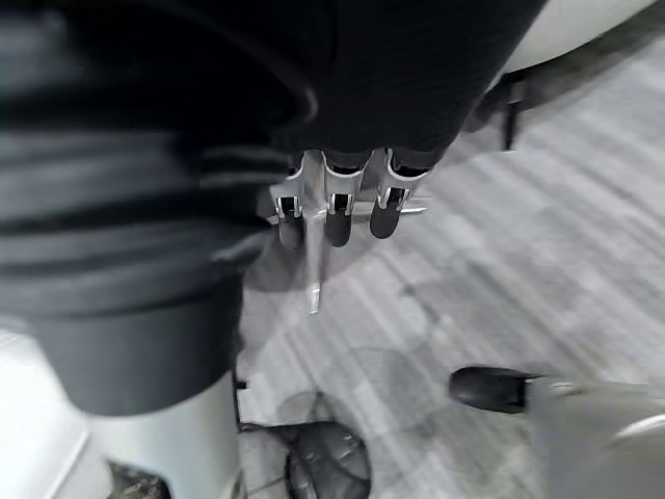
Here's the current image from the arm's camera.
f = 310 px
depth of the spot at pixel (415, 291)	0.642 m
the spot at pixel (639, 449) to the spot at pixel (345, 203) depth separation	0.061 m
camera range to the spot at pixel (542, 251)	0.563 m
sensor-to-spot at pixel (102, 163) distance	0.041 m
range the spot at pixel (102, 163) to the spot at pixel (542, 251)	0.672 m
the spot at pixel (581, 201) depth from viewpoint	0.559 m
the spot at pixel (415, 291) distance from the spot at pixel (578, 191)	0.340 m
